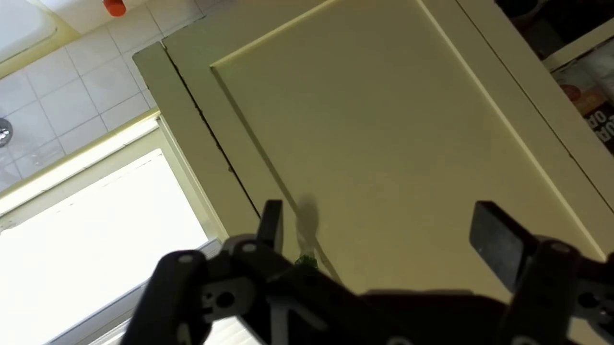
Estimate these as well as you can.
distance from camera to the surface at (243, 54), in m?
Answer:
0.529 m
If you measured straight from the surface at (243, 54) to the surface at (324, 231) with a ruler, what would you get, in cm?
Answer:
28.9 cm
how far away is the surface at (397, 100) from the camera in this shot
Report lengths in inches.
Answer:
20.2 in
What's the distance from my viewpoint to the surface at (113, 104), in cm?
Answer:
82.3 cm
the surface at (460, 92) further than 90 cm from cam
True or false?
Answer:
False
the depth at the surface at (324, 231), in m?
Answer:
0.466 m
